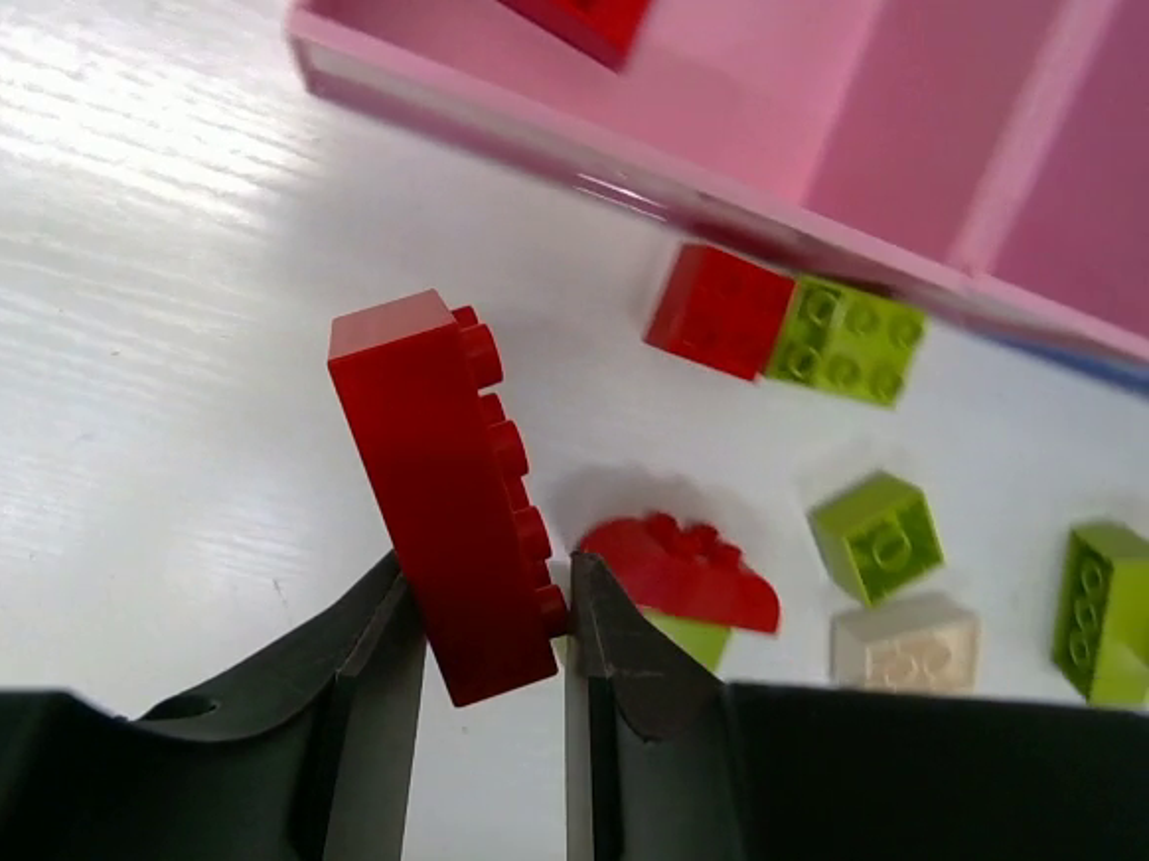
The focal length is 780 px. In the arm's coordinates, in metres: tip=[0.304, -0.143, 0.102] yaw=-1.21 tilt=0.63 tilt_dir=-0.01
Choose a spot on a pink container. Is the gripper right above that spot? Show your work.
Pink container: pixel (755, 119)
Going straight down, the gripper lands at: (485, 568)
Offset right in the picture ~ 0.096 m
Offset up in the picture ~ 0.094 m
Picture right, in the arm's axes = (cos(yaw), sin(yaw)) = (cos(-1.21), sin(-1.21)) = (0.353, -0.936)
Picture up, in the arm's axes = (-sin(yaw), cos(yaw)) = (0.936, 0.353)
Move = offset right * picture right + offset up * picture up = 0.096 * (0.353, -0.936) + 0.094 * (0.936, 0.353) = (0.122, -0.057) m
Goal = tip + move = (0.304, -0.143) + (0.122, -0.057) = (0.426, -0.200) m
Length of the move = sqrt(0.122**2 + (-0.057)**2) = 0.135 m
Lined up (within 0.02 m)? 0.135 >= 0.02, so no
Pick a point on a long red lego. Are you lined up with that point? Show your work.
Long red lego: pixel (449, 494)
Going straight down, the gripper lands at: (485, 568)
Offset right in the picture ~ -0.010 m
Offset up in the picture ~ 0.023 m
Picture right, in the arm's axes = (cos(yaw), sin(yaw)) = (cos(-1.21), sin(-1.21)) = (0.353, -0.936)
Picture up, in the arm's axes = (-sin(yaw), cos(yaw)) = (0.936, 0.353)
Move = offset right * picture right + offset up * picture up = -0.010 * (0.353, -0.936) + 0.023 * (0.936, 0.353) = (0.018, 0.017) m
Goal = tip + move = (0.304, -0.143) + (0.018, 0.017) = (0.322, -0.126) m
Length of the move = sqrt(0.018**2 + 0.017**2) = 0.025 m
Lined up (within 0.02 m)? 0.025 >= 0.02, so no
